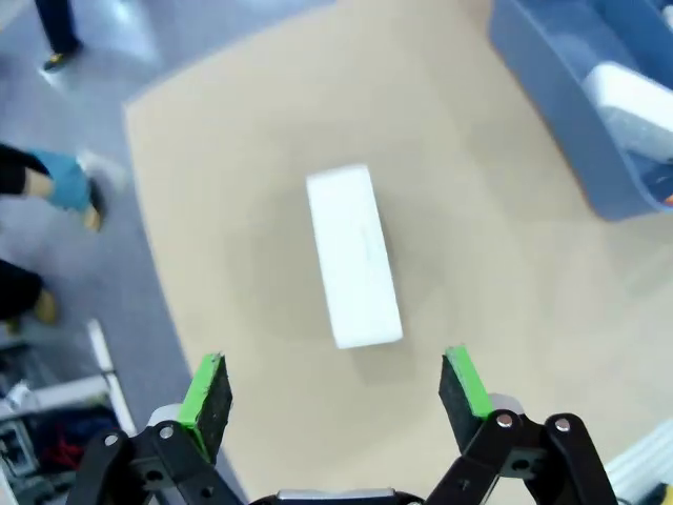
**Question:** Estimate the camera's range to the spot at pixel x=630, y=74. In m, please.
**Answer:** 0.246

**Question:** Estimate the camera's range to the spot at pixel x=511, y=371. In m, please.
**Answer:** 0.310

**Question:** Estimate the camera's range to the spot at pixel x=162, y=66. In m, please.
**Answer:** 1.459

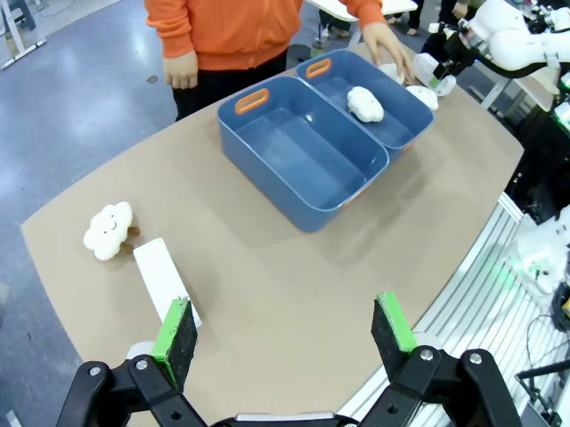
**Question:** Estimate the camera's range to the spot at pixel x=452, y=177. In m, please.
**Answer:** 0.681

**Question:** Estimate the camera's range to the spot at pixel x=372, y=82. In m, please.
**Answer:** 0.709

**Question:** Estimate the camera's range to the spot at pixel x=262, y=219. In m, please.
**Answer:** 0.557

